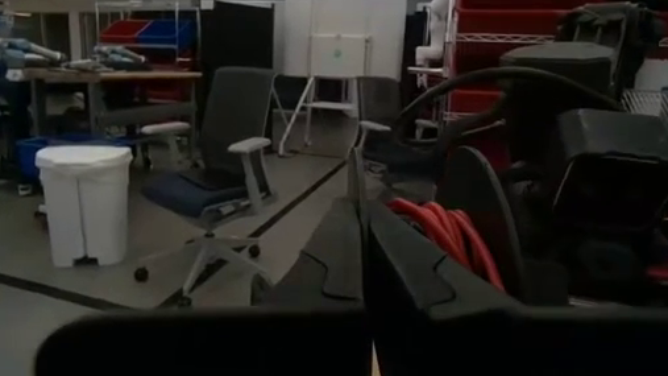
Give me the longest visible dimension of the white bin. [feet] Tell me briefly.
The maximum extent of the white bin is roughly 2.0 ft.
